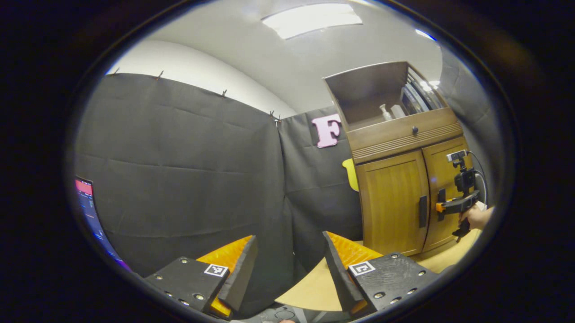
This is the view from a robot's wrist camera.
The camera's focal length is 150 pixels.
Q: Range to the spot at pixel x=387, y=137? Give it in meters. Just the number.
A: 0.388
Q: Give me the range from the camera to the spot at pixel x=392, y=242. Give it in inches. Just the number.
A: 12.6
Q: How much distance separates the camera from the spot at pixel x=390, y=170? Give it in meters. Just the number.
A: 0.378
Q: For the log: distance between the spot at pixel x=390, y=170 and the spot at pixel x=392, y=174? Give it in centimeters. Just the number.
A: 1.9
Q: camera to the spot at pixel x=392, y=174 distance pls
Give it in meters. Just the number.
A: 0.370
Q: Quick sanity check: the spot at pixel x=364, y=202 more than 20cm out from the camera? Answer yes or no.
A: Yes.
